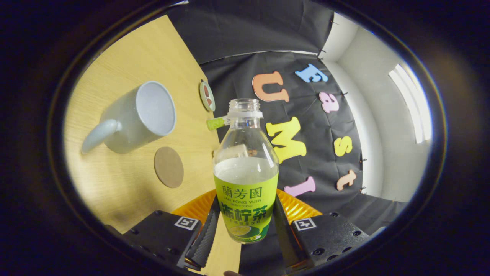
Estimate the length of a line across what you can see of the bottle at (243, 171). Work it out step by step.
Real span ~ 5.6 cm
Endpoints: (213, 171), (278, 171)
Span in pixels = 278 - 213 = 65 px
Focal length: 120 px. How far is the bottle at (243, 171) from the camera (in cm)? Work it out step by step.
Distance from the camera = focal length * real span / span in pixels = 120 * 5.6 / 65 = 10.3 cm
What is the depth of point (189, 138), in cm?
34.7
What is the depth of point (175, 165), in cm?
24.1
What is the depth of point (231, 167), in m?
0.095
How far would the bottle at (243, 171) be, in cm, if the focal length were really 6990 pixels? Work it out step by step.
Distance from the camera = focal length * real span / span in pixels = 6990 * 5.6 / 65 = 602.2 cm
